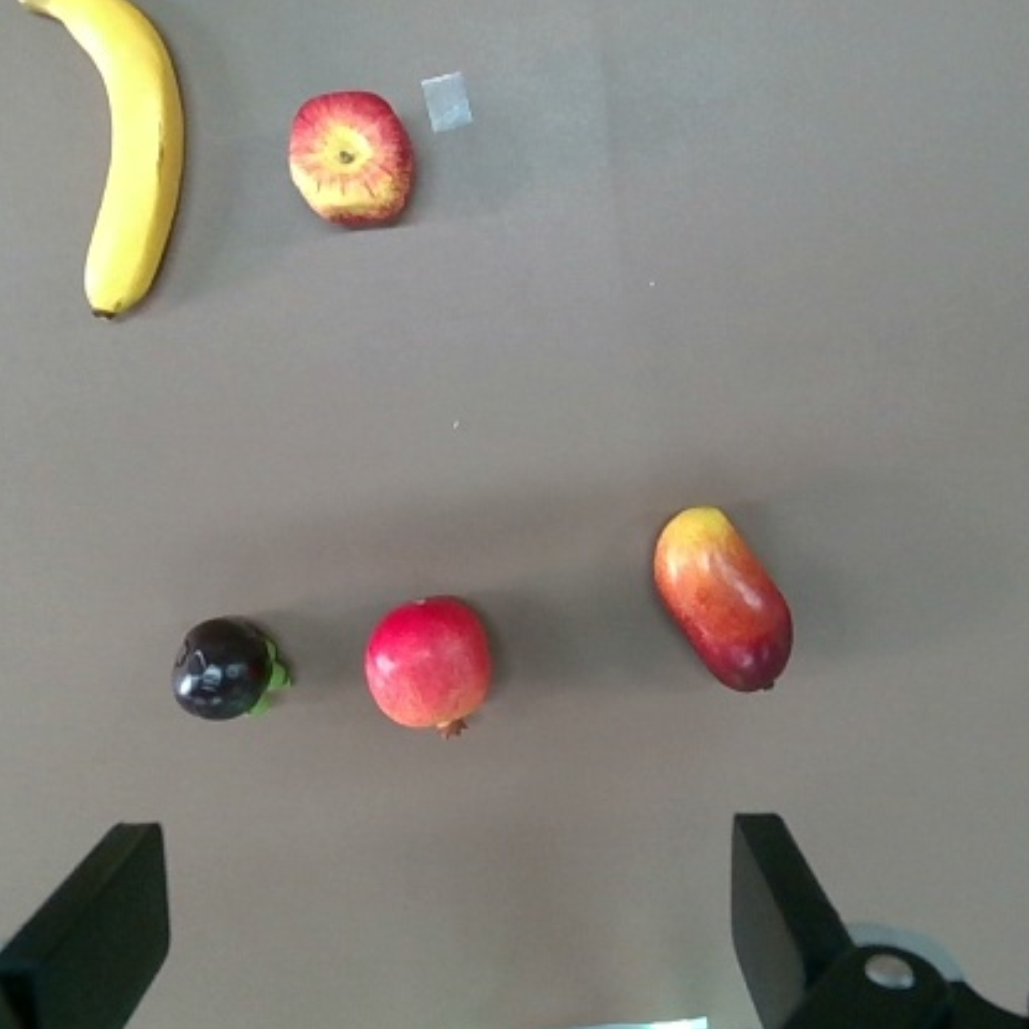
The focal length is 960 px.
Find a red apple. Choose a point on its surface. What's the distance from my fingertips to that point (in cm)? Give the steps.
Where the fingertips would meet: pixel (455, 840), depth ≈ 16.4 cm
Red apple: pixel (350, 154), depth ≈ 51.4 cm
Ahead = object depth - fingertip depth = 51.4 - 16.4 = 35.0 cm
Right of the fingertips ≈ -7.8 cm
Down from the fingertips ≈ -23.5 cm
Total distance = √(ahead² + right² + down²) = √(35.0² + (-7.8)² + (-23.5)²) = 42.9 cm
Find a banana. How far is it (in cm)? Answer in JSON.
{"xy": [125, 45], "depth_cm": 53.5}
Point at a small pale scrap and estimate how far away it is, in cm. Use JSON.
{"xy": [445, 92], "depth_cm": 56.2}
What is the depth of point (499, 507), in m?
0.61
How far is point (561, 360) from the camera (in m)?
0.59
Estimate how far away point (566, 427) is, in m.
0.60
